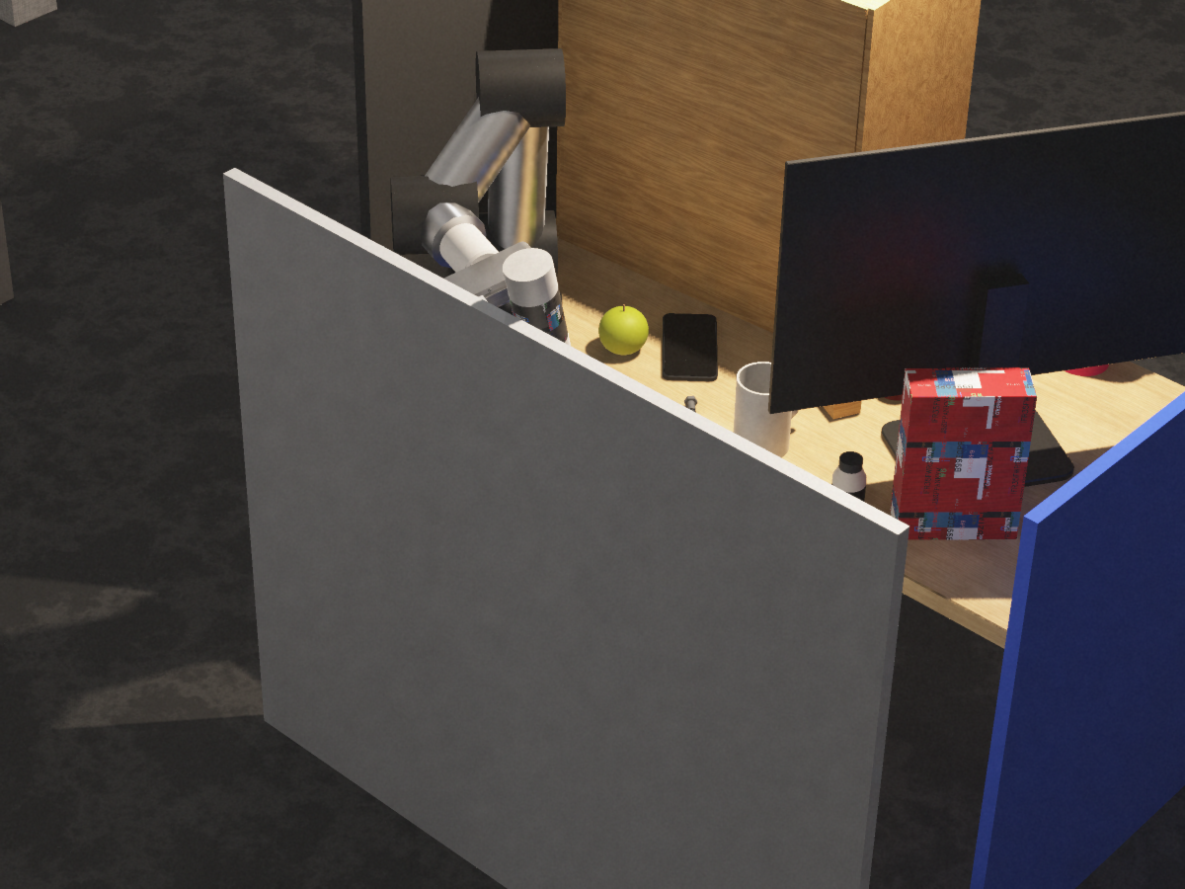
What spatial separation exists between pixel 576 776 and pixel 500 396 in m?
0.553

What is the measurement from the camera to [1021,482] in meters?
3.288

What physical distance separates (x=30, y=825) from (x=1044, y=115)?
2704 millimetres

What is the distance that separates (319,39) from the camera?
5658mm

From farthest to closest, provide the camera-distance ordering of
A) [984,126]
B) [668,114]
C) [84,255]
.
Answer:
[984,126]
[84,255]
[668,114]

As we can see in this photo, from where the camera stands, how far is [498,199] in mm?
3537

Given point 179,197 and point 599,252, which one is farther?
point 179,197

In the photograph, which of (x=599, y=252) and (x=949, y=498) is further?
(x=599, y=252)

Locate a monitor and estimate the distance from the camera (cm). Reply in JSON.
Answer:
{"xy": [981, 263], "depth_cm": 329.9}

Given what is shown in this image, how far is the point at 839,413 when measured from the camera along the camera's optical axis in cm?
354.1

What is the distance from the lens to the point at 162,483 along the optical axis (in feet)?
14.422

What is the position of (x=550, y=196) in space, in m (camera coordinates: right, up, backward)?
(-0.063, 0.374, -3.998)

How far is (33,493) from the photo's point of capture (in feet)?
14.331

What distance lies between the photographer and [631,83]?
365.7 cm

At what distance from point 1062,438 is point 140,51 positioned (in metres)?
2.733

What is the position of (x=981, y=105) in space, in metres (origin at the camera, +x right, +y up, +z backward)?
(0.801, 0.700, -5.476)

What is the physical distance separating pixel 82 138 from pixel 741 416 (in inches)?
90.31

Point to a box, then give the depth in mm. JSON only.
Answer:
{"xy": [963, 452], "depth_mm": 3258}

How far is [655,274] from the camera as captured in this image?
3.803 m
